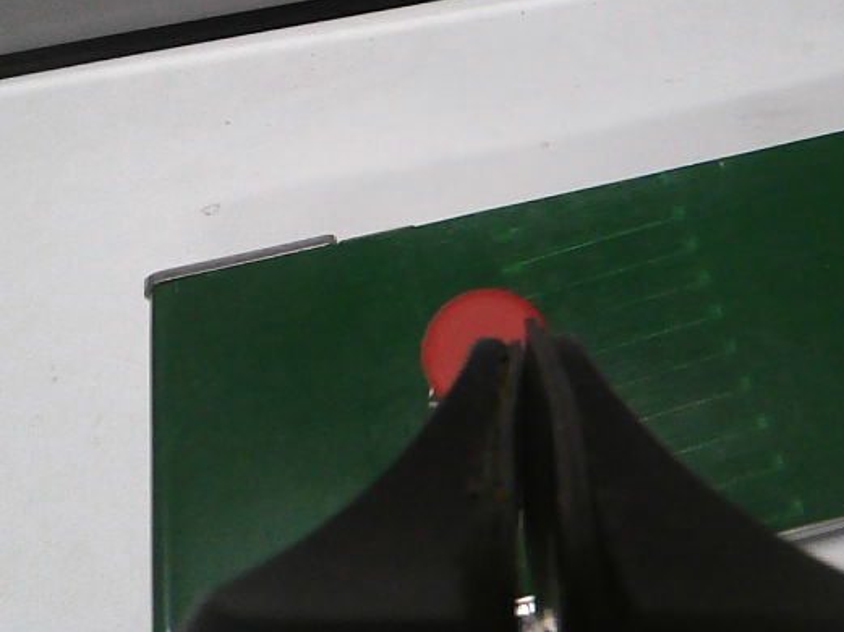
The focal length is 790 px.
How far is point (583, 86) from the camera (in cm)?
44.5
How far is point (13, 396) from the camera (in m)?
0.376
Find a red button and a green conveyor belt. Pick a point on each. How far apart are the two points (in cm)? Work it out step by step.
Red button: at (477, 315), depth ≈ 29.3 cm
Green conveyor belt: at (807, 308), depth ≈ 30.9 cm
Difference across the image ≈ 12.7 cm
Depth difference = 30.9 − 29.3 = 1.6 cm
Total distance = √(difference across the image² + depth difference²) = √(12.7² + 1.6²) = 12.8 cm
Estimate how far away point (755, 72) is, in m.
0.444
